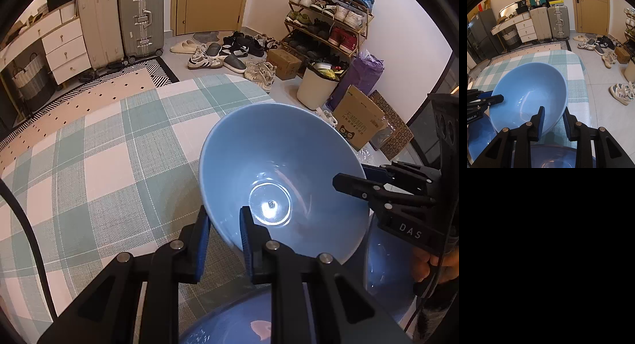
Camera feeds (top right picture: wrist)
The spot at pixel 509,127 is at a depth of 14.3 centimeters.
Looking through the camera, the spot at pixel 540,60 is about 36.0 centimeters away.
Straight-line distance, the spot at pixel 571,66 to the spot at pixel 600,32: 264.9 centimeters.
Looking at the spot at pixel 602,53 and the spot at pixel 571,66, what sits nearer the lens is the spot at pixel 571,66.
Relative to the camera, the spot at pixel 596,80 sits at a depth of 84.2 centimeters.
